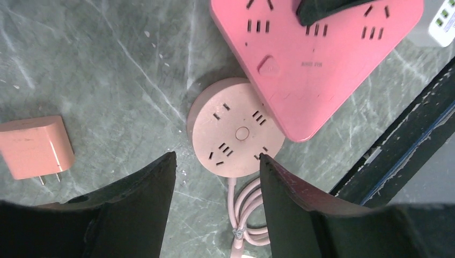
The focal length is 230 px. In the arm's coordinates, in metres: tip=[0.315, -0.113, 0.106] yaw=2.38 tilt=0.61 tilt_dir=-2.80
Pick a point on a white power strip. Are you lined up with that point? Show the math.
White power strip: pixel (432, 33)
Spot straight below the gripper: (197, 124)
Gap right in the image ≈ 0.267 m
Gap up in the image ≈ 0.082 m
Image right, in the arm's axes = (cos(yaw), sin(yaw)) = (cos(2.38), sin(2.38)) = (-0.724, 0.690)
Image up, in the arm's axes = (-sin(yaw), cos(yaw)) = (-0.690, -0.724)
Move = gap right × image right + gap up × image up = 0.267 × (-0.724, 0.690) + 0.082 × (-0.690, -0.724) = (-0.250, 0.125) m
Target = tip + move = (0.315, -0.113) + (-0.250, 0.125) = (0.065, 0.012) m
Distance to move = √((-0.250)² + 0.125²) = 0.280 m
Lined up (within 0.02 m)? 0.280 ≥ 0.02, so no
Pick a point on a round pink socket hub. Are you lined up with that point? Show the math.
Round pink socket hub: pixel (234, 133)
Spot straight below the gripper: (197, 124)
Gap right in the image ≈ 0.036 m
Gap up in the image ≈ -0.012 m
Image right, in the arm's axes = (cos(yaw), sin(yaw)) = (cos(2.38), sin(2.38)) = (-0.724, 0.690)
Image up, in the arm's axes = (-sin(yaw), cos(yaw)) = (-0.690, -0.724)
Move = gap right × image right + gap up × image up = 0.036 × (-0.724, 0.690) + (-0.012) × (-0.690, -0.724) = (-0.018, 0.034) m
Target = tip + move = (0.315, -0.113) + (-0.018, 0.034) = (0.297, -0.079) m
Distance to move = √((-0.018)² + 0.034²) = 0.038 m
Lined up (within 0.02 m)? 0.038 ≥ 0.02, so no
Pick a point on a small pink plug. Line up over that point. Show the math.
Small pink plug: pixel (35, 145)
Spot straight below the gripper: (197, 124)
Gap right in the image ≈ -0.127 m
Gap up in the image ≈ -0.005 m
Image right, in the arm's axes = (cos(yaw), sin(yaw)) = (cos(2.38), sin(2.38)) = (-0.724, 0.690)
Image up, in the arm's axes = (-sin(yaw), cos(yaw)) = (-0.690, -0.724)
Move = gap right × image right + gap up × image up = -0.127 × (-0.724, 0.690) + (-0.005) × (-0.690, -0.724) = (0.095, -0.084) m
Target = tip + move = (0.315, -0.113) + (0.095, -0.084) = (0.410, -0.197) m
Distance to move = √(0.095² + (-0.084)²) = 0.127 m
Lined up to begin with (within 0.02 m)? 0.127 ≥ 0.02, so no
